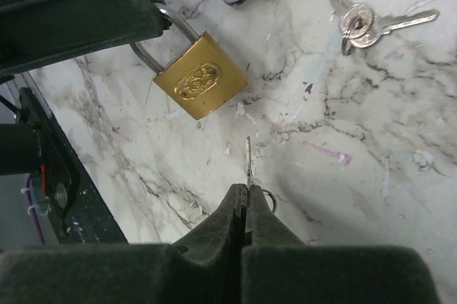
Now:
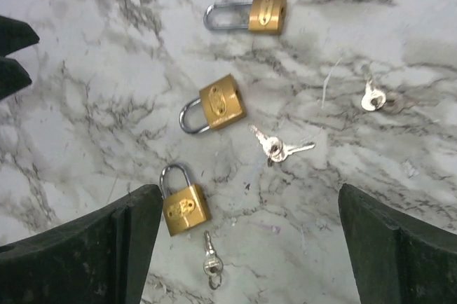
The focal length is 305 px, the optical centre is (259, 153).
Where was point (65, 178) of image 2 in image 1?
[110, 71]
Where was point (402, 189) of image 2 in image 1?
out of view
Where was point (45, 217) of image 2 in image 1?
[97, 113]
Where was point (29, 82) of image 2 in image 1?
moved
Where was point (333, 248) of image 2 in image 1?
[440, 203]
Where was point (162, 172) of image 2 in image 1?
hidden
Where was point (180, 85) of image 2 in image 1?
out of view
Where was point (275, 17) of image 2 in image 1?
out of view
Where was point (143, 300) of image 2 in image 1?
[179, 216]
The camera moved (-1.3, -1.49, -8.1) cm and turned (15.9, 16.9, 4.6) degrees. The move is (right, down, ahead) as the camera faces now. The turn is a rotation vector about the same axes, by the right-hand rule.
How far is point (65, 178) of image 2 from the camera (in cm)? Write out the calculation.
In image 1: (110, 71)
Lens distortion: small
With the camera's turn undone = (110, 71) rotated by (-15.9, -16.9, -4.6) degrees = (-21, 168)
Parallax in x = -21 − 65 = -86 px
Pixels from centre = -21 − 259 = -280 px
Depth = (focal length × move right − pixels from centre × move ahead) ÷ parallax = (305 × (-1.3) − (-280) × (-8.1)) ÷ (-86) = (-396.5 − 2268) ÷ (-86) = -2664.5 ÷ (-86) = 31.0 cm
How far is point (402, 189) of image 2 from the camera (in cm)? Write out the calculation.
In image 1: out of view, so can't triangulate
Depth ≈ 19.6 cm
